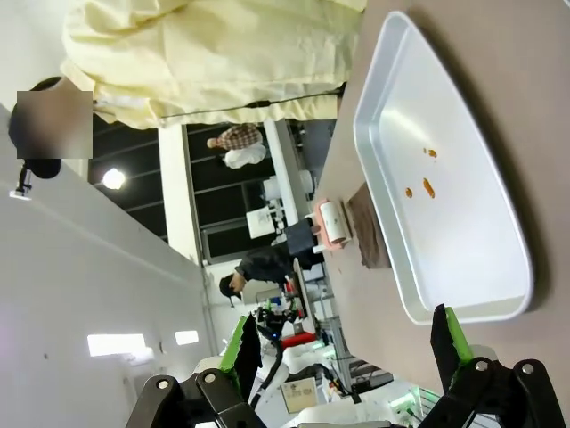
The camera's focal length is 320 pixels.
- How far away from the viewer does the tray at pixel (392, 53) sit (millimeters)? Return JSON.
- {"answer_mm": 381}
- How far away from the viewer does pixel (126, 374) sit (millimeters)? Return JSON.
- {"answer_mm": 2473}
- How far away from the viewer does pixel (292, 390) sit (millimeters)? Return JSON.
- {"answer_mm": 2995}
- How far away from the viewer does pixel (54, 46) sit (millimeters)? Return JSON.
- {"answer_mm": 2550}
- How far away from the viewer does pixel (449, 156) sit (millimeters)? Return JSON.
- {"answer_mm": 332}
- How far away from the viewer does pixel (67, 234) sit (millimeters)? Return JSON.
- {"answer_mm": 2173}
